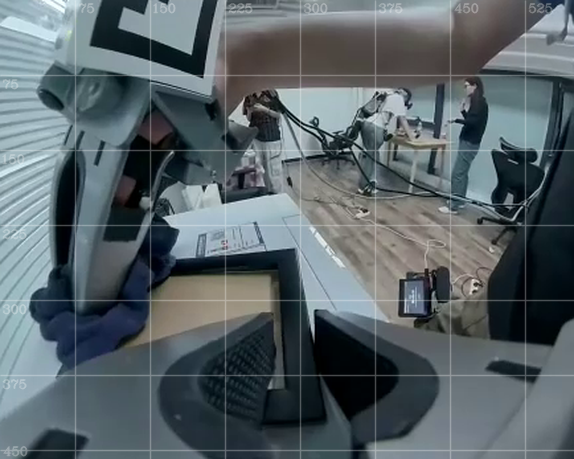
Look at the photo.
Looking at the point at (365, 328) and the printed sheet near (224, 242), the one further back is the printed sheet near (224, 242).
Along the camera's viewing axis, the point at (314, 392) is 0.092m out.
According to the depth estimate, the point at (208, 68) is 0.070m from the camera.
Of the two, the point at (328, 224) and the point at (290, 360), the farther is the point at (328, 224).
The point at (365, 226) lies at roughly 1.890m from the camera.
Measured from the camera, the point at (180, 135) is 0.078m away.
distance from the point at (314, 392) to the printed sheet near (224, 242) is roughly 0.159m
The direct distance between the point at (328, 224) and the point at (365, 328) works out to 1.974m.
